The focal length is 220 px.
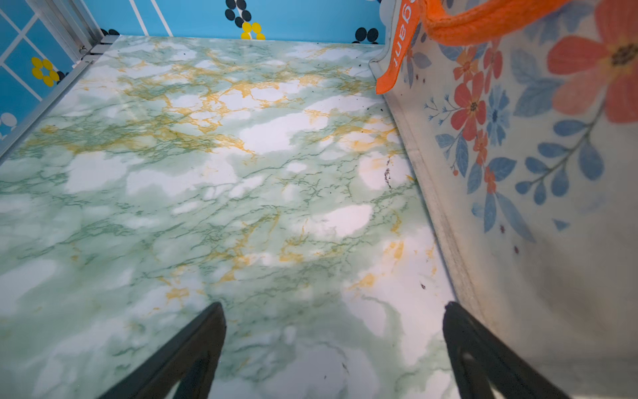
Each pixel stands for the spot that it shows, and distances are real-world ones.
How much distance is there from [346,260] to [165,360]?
0.374 ft

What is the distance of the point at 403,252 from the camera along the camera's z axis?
0.17 meters

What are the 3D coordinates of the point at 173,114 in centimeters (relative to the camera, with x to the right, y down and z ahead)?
(-15.8, -7.2, 22.8)

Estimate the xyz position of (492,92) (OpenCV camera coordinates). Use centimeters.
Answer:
(10.4, -5.7, 14.0)

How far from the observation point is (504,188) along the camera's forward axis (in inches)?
5.37

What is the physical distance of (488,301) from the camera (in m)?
0.15

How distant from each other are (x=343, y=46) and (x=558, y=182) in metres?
0.34

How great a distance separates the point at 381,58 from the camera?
327 millimetres

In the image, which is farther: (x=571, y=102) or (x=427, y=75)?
(x=427, y=75)

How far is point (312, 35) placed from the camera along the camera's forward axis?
1.243ft

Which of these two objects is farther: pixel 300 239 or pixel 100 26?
pixel 100 26

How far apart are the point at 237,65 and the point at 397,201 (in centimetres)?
26.2

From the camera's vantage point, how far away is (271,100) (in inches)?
10.06

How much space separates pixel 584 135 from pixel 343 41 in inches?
15.04

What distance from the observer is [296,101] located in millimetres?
260

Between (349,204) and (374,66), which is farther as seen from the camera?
(374,66)

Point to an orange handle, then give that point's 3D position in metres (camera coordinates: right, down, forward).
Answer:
(482, 24), at (0.068, -0.067, 0.096)

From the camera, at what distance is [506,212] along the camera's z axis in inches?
5.38
